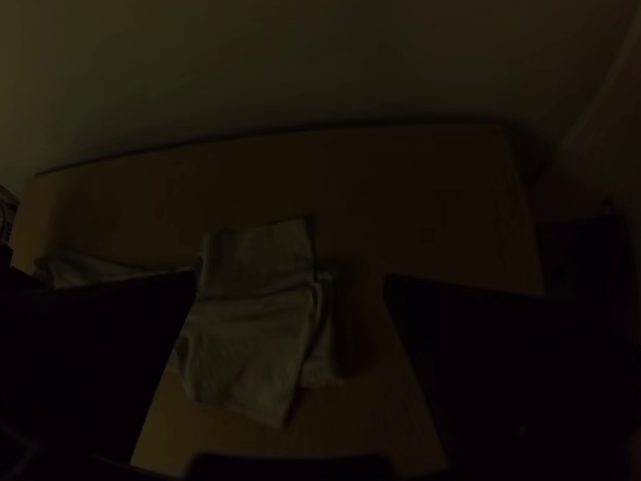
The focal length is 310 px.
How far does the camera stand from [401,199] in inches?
17.06

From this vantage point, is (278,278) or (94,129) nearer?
(278,278)

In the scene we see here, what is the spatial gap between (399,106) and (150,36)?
41.2cm

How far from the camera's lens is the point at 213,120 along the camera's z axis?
0.496 metres

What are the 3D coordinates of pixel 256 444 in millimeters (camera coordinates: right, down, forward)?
(-78, 287, 348)

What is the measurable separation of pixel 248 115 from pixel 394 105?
0.836 feet

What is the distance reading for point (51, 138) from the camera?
47.6 cm

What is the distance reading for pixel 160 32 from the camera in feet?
0.989

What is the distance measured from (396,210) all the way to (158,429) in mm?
495

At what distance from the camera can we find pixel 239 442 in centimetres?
35.1

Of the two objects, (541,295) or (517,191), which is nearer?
(541,295)

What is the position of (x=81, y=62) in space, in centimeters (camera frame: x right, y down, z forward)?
(-37.7, -27.3, 31.1)

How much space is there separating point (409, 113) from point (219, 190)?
1.165 feet

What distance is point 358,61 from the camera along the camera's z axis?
0.387 metres

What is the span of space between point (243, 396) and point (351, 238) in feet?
0.876

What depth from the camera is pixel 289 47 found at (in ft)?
1.177

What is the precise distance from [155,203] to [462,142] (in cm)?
54.0

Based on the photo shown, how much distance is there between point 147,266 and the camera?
44.8 centimetres

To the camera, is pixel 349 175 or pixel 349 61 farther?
pixel 349 175

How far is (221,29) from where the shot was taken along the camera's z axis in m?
0.317

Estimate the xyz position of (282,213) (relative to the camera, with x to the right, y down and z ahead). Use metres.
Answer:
(-0.056, -0.040, 0.449)
